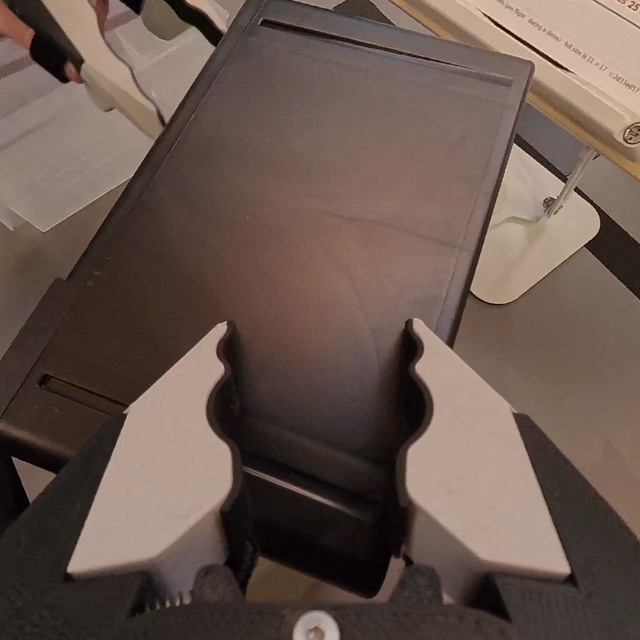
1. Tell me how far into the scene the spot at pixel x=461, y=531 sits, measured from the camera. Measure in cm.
~6.2 centimetres.
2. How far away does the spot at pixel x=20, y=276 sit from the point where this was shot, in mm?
~424 millimetres.
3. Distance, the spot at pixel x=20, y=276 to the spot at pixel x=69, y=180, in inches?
~4.4 inches.
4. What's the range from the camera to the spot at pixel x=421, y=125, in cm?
~19.9 centimetres.
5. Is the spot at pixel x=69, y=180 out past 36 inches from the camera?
No.
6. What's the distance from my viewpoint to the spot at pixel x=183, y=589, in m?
~0.062 metres.
